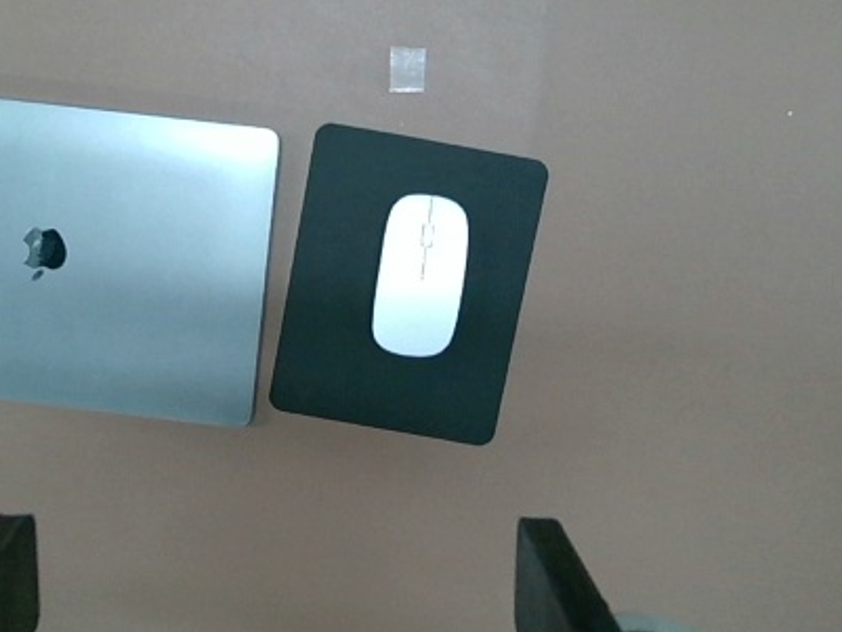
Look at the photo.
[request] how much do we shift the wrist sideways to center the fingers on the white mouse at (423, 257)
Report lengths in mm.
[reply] Right by 74 millimeters
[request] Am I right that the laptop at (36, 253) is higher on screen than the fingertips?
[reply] Yes
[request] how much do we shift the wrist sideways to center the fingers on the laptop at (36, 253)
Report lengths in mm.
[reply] Left by 192 millimeters
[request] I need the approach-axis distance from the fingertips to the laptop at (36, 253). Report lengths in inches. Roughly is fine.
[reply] 16 inches
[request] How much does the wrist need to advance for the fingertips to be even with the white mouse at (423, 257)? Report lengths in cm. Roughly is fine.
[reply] 40 centimeters
